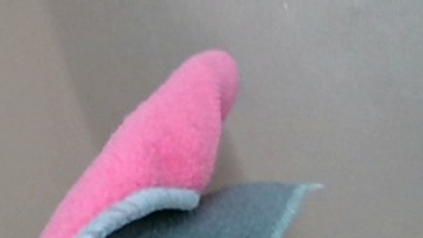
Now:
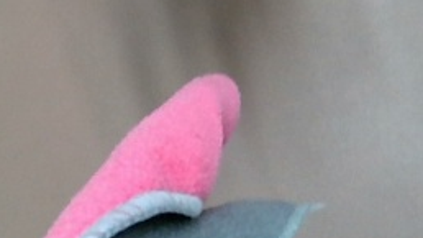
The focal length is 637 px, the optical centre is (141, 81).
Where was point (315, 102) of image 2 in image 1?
out of view
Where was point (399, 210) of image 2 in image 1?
out of view
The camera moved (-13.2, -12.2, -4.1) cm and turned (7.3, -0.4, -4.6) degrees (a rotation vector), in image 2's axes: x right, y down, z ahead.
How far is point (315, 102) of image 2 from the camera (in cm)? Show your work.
In image 1: out of view, so can't triangulate
Depth by eye ~ 53.9 cm
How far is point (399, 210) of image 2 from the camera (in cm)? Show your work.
In image 1: out of view, so can't triangulate
Depth by eye ~ 50.3 cm
